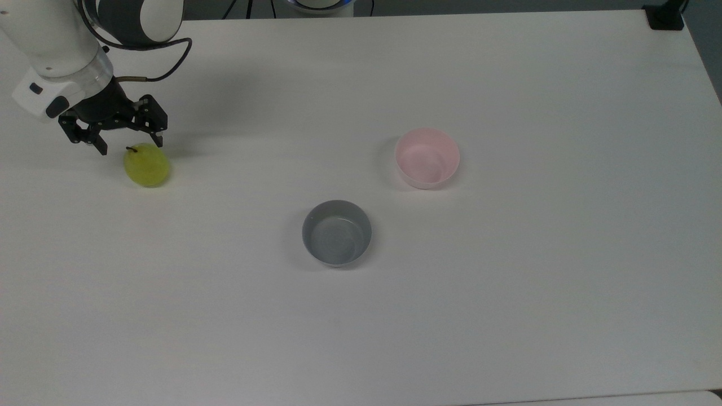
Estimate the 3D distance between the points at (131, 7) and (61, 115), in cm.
27.7
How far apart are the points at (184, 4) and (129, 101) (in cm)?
20.8
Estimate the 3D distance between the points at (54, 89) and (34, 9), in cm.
11.4
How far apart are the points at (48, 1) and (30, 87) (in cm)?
13.8
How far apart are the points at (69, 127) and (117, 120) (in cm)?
7.8
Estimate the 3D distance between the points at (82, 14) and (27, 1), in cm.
8.4
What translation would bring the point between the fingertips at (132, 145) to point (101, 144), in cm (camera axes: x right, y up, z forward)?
-4.2, 0.0, -2.1
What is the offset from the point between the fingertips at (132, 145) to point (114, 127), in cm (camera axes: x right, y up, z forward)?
0.0, 2.1, -6.3
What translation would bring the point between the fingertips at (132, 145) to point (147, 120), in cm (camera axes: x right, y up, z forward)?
4.2, 3.7, -3.8
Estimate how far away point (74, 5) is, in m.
0.624
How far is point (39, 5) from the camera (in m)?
0.564
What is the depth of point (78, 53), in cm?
63.5
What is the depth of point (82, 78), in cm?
65.7
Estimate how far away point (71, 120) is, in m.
0.771
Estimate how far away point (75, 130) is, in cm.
78.8
